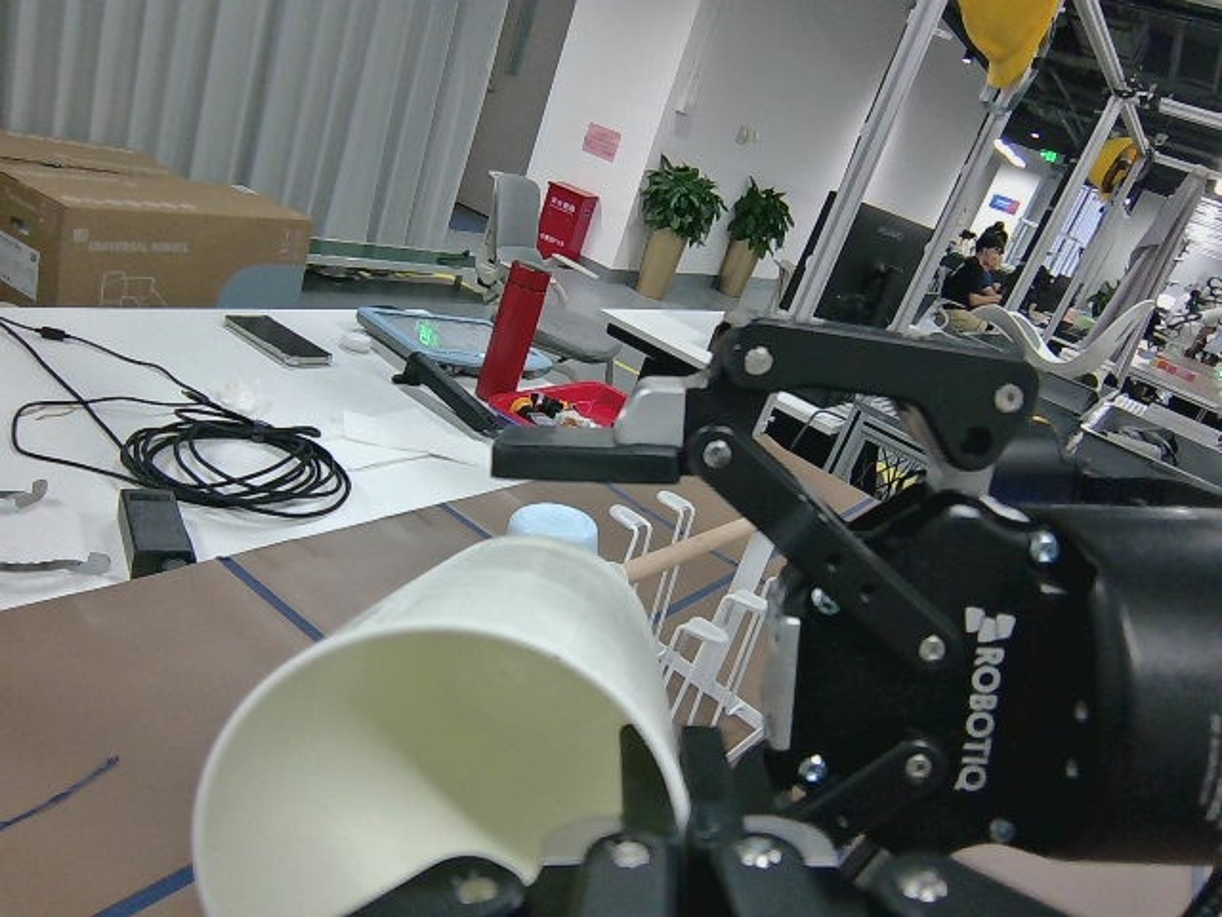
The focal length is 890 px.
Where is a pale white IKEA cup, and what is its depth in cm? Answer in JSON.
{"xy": [447, 726], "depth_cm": 20.0}
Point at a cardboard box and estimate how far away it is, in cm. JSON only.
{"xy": [117, 201], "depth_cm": 260.9}
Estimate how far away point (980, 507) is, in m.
0.18
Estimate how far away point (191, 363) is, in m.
1.16
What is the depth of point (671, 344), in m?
2.16
